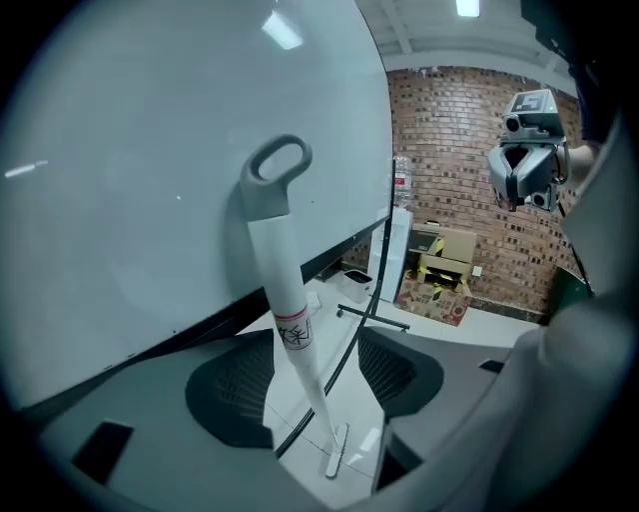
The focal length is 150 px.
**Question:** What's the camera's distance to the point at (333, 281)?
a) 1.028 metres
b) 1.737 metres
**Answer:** b

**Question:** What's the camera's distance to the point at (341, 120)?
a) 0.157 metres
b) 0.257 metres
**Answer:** a

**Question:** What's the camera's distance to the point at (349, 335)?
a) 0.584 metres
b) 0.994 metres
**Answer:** b

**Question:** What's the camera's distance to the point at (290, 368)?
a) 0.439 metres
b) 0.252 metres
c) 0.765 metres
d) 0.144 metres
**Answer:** c

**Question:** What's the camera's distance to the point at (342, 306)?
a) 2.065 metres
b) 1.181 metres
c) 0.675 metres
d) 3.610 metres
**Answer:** b

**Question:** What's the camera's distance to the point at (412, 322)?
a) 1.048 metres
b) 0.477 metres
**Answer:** a

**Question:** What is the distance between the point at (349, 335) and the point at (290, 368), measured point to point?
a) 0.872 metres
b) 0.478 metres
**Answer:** b

